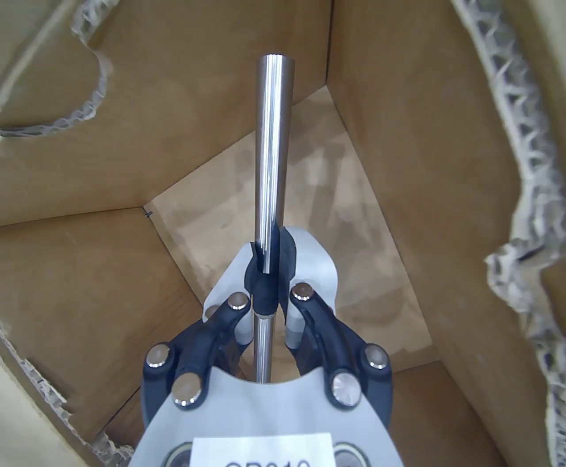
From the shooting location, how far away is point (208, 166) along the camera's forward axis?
21.2 centimetres

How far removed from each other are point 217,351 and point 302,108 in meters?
0.189

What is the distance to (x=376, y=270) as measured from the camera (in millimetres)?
201

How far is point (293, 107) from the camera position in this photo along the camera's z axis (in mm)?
182

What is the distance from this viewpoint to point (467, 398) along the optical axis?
0.159 metres

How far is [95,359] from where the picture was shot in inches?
5.76

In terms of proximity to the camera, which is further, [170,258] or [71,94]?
[170,258]

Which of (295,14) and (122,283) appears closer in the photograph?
(295,14)

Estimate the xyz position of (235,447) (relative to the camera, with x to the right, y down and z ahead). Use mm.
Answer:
(-9, 54, 54)

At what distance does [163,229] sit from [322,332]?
0.723ft

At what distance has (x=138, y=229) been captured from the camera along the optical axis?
8.75 inches

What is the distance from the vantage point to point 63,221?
162mm

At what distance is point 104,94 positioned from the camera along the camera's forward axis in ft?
0.279

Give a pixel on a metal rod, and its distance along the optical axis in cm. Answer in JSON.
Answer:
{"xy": [270, 145], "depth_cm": 10.0}

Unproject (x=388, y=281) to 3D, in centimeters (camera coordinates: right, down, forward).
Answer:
(11.0, 4.4, 20.2)

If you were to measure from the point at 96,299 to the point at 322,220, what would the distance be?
7.61 inches

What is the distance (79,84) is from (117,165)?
0.072 metres

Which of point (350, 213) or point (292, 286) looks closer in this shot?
point (292, 286)
